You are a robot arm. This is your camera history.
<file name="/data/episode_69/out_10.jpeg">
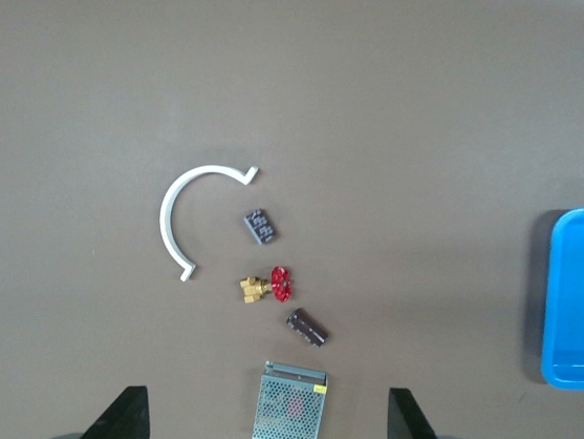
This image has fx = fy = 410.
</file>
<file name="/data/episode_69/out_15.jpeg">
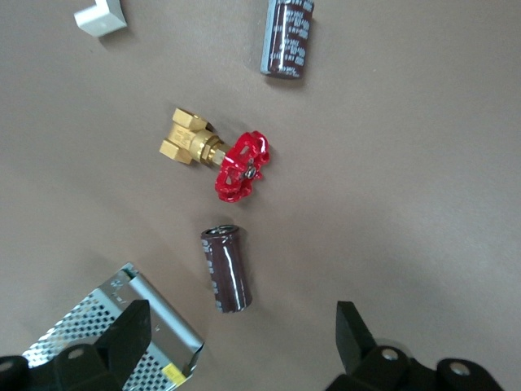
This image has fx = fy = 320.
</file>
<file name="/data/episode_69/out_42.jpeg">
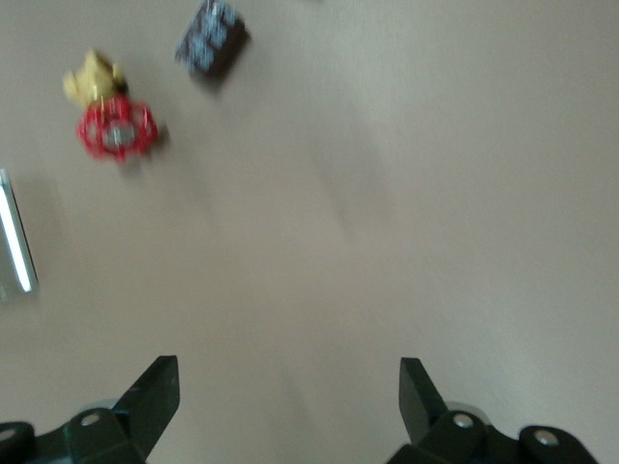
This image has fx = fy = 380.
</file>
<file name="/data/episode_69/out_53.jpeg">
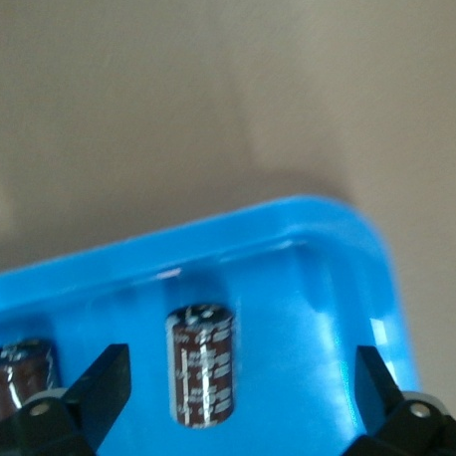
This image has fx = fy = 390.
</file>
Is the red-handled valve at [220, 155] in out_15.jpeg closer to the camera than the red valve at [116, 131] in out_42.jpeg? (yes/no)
Yes.
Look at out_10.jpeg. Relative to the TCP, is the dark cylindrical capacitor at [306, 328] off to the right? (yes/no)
Yes.
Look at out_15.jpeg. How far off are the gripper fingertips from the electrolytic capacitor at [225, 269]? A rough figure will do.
7 cm.
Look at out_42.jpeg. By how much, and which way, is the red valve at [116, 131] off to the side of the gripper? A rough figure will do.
12 cm left.
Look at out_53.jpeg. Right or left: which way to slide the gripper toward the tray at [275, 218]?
Right.
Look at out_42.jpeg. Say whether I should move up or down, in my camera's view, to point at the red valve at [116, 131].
Up.
